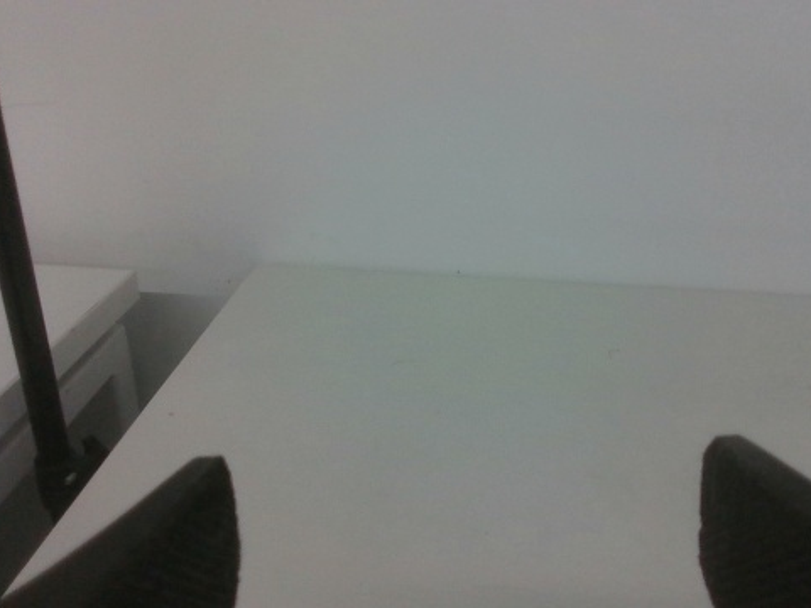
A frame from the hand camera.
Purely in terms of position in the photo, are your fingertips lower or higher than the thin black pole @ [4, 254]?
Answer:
Lower.
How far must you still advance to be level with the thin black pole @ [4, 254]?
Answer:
About 0.324 meters.
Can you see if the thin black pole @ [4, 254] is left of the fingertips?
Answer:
yes
